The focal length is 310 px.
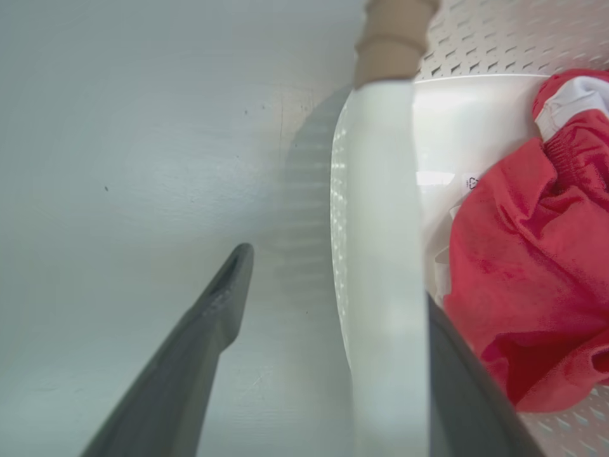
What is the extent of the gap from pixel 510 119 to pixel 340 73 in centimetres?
11.1

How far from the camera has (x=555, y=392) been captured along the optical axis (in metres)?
0.130

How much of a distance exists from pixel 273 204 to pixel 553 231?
155 mm

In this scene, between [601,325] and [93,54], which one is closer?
[601,325]

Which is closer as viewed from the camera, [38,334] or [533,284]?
[533,284]

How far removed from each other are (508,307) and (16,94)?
30.7 centimetres

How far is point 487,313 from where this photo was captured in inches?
5.90

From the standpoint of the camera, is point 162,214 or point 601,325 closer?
point 601,325

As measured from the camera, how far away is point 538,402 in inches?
5.36

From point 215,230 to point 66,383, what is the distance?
0.497 ft

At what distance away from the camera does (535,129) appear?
0.188 metres

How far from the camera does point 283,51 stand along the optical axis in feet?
0.659

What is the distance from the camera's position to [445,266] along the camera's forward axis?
18.4 centimetres

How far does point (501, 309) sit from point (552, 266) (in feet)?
0.108

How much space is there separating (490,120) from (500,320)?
4.76 inches

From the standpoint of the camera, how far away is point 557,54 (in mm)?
165

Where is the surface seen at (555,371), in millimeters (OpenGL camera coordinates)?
(115, -65, -131)

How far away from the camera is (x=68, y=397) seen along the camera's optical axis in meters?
0.209

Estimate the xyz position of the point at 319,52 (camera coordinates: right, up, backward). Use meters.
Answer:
(0.010, 0.113, -0.201)

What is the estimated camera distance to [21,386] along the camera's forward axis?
206 millimetres

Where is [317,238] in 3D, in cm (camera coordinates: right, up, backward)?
(0.9, -0.7, -20.7)
